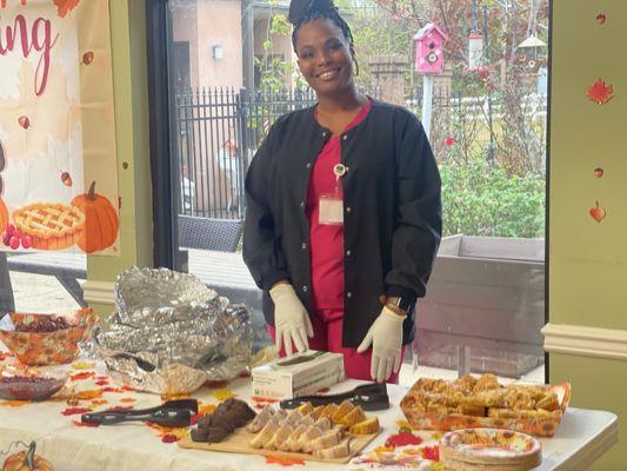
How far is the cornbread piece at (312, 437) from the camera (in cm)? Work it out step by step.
Edges: (319, 427), (301, 448)
True span ~ 4.9 cm
Apparent span = sqrt((319 - 301)**2 + (448 - 427)**2) = 28 px
Focal length ~ 1060 px
Distance from the camera = focal length * true span / apparent span = 1060 * 4.9 / 28 = 185.5 cm
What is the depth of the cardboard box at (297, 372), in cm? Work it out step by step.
Edges: (251, 389), (343, 363)
True span ~ 19.8 cm
Apparent span = sqrt((343 - 251)**2 + (389 - 363)**2) = 96 px
Distance from the camera = focal length * true span / apparent span = 1060 * 19.8 / 96 = 218.6 cm
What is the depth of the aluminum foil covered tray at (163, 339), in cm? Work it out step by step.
Edges: (93, 335), (252, 335)
True span ~ 34.3 cm
Apparent span = 252 - 93 = 159 px
Distance from the camera = focal length * true span / apparent span = 1060 * 34.3 / 159 = 228.7 cm
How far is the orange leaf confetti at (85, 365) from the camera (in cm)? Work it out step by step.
Edges: (71, 365), (95, 365)
True span ~ 5.7 cm
Apparent span = 95 - 71 = 24 px
Distance from the camera = focal length * true span / apparent span = 1060 * 5.7 / 24 = 251.8 cm
